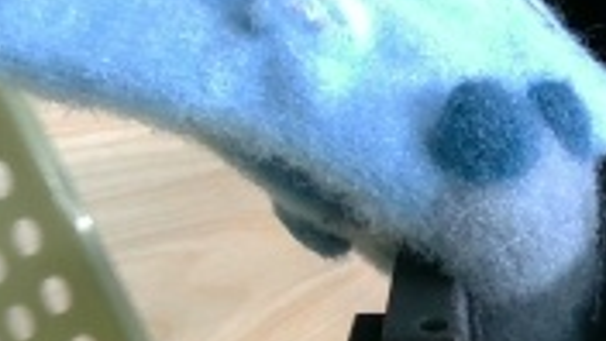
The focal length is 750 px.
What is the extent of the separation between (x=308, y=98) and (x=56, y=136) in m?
0.235

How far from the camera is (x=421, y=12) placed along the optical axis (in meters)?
0.090

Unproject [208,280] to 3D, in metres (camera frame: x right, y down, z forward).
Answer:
(-0.036, 0.044, 0.308)

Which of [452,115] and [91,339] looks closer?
[452,115]

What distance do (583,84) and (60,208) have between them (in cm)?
12.2

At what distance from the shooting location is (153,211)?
0.309 metres

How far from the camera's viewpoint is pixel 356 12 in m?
0.084

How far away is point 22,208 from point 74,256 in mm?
18

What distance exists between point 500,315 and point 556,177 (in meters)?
0.018

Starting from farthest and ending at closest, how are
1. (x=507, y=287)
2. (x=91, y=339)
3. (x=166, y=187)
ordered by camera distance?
1. (x=166, y=187)
2. (x=91, y=339)
3. (x=507, y=287)

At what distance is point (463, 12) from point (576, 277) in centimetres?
3.6

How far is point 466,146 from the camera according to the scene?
0.264 feet

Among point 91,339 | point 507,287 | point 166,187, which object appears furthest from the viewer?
point 166,187

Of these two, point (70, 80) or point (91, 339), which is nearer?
point (70, 80)

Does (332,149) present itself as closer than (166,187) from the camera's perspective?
Yes

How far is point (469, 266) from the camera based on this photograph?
79mm

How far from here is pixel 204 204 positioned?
327mm

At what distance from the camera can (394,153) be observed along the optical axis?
8.1 centimetres

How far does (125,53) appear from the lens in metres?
0.080

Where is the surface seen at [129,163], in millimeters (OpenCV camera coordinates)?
(-65, -2, 314)

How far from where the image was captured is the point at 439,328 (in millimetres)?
71

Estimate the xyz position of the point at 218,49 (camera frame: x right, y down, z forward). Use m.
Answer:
(-0.008, -0.012, 0.082)

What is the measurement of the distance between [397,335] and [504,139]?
2.5cm
